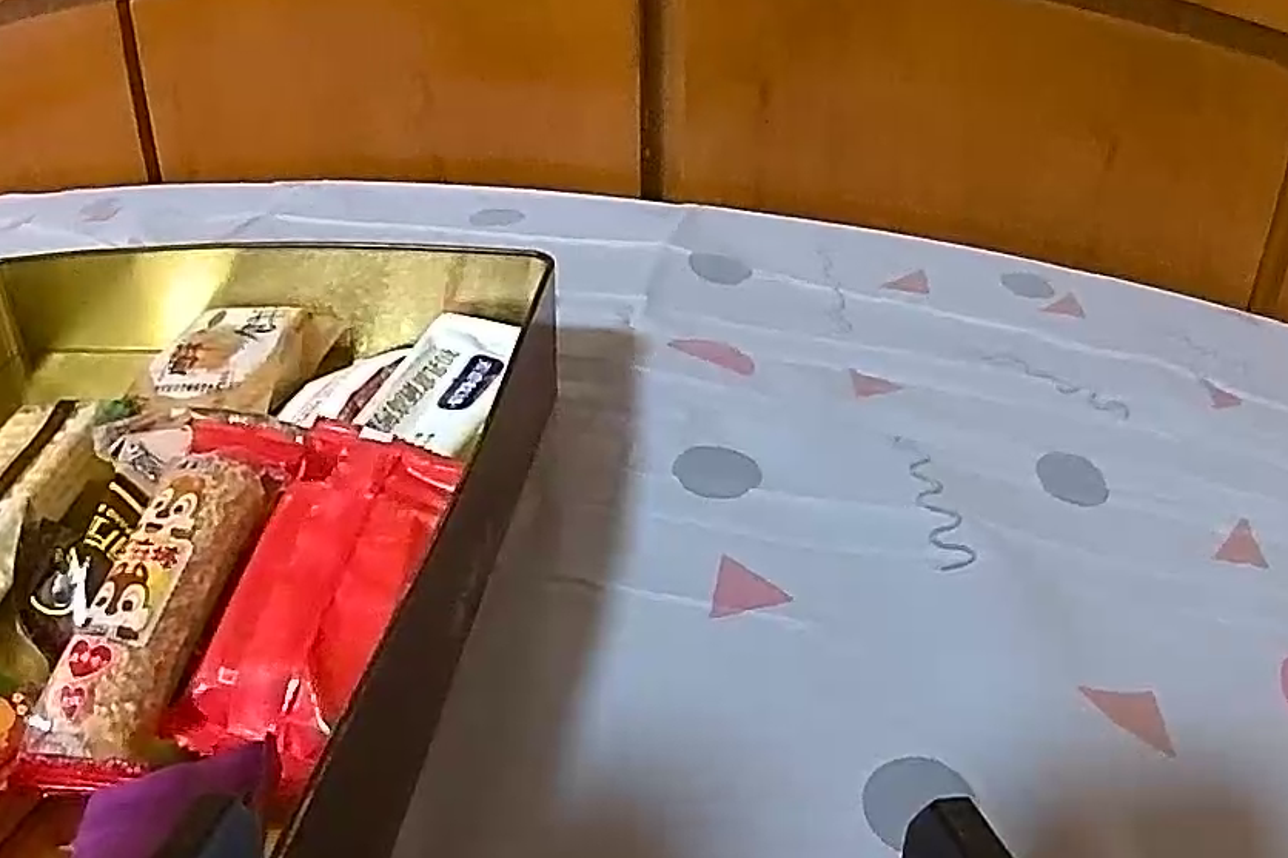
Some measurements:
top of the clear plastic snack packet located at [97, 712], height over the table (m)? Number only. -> 0.047
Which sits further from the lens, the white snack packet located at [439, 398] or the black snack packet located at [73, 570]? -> white snack packet
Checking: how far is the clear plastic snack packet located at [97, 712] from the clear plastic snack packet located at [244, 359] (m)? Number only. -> 0.177
